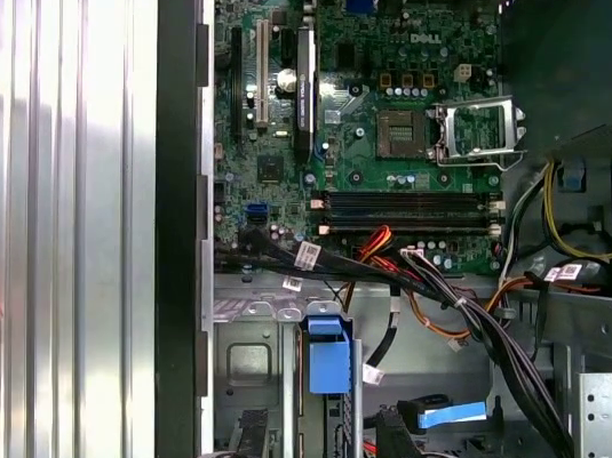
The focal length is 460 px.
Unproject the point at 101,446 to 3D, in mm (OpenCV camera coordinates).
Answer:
(-172, 182, 366)

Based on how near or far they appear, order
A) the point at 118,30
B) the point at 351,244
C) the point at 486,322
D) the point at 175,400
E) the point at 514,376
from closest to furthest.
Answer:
the point at 175,400
the point at 514,376
the point at 486,322
the point at 351,244
the point at 118,30

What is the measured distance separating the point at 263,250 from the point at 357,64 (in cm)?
18.3

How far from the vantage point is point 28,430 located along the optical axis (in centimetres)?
36.4

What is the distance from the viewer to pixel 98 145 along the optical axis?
384 millimetres

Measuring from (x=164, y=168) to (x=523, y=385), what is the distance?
0.796ft

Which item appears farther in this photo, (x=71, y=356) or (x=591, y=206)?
(x=591, y=206)

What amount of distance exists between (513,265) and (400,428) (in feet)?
0.943

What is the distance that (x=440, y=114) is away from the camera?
387 millimetres

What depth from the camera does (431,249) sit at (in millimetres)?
378

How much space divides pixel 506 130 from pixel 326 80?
152 millimetres

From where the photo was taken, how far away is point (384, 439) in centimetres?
13.0

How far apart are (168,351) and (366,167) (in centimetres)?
23.5

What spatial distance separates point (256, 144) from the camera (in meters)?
0.377

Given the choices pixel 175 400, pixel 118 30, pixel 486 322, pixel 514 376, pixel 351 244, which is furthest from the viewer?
pixel 118 30

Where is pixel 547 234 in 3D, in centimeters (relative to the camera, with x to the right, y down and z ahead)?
(19.5, 0.5, 36.9)

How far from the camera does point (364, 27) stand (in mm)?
390

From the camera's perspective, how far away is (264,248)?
1.047 feet

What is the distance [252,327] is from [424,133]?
0.218 metres

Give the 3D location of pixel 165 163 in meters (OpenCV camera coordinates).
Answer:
(-0.067, -0.031, 0.215)

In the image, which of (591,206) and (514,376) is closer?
(514,376)

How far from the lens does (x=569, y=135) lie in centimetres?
31.6
